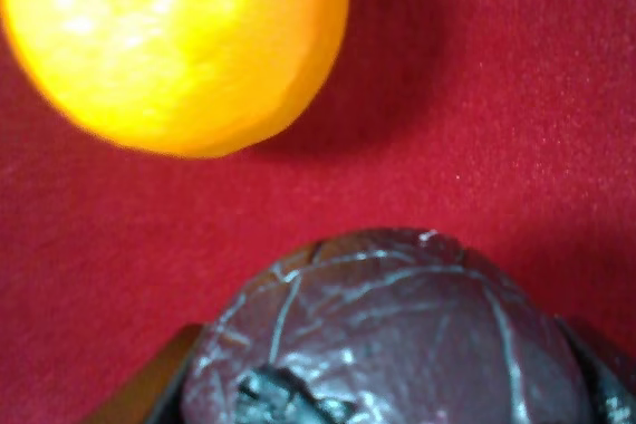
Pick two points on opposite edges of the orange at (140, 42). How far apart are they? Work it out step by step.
Physical size ≈ 6.9 cm
Edges: (9, 42), (340, 42)
Size in pixels = 340 − 9 = 331 px
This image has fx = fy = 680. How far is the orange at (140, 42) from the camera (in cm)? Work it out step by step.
Depth = focal length × physical size / size in pixels = 680 × 6.9 / 331 = 14.2 cm
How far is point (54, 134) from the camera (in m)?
0.204
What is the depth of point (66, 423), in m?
0.215
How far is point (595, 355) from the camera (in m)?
0.094
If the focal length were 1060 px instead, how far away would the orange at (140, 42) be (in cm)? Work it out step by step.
Depth = focal length × physical size / size in pixels = 1060 × 6.9 / 331 = 22.1 cm
